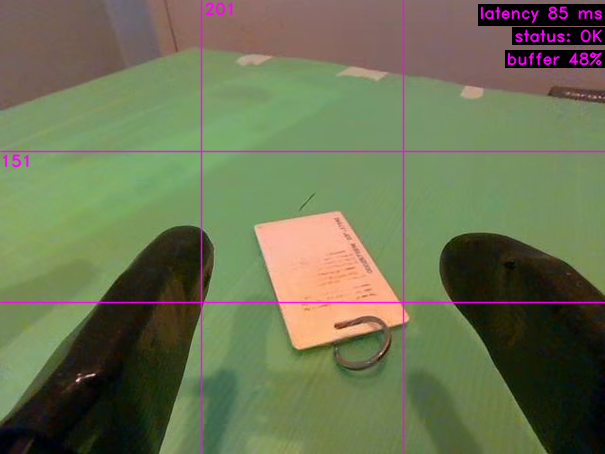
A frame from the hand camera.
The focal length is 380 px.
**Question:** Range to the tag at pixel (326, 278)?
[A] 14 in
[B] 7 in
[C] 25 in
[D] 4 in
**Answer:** [B] 7 in

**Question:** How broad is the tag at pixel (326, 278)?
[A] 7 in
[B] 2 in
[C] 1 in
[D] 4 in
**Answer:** [B] 2 in

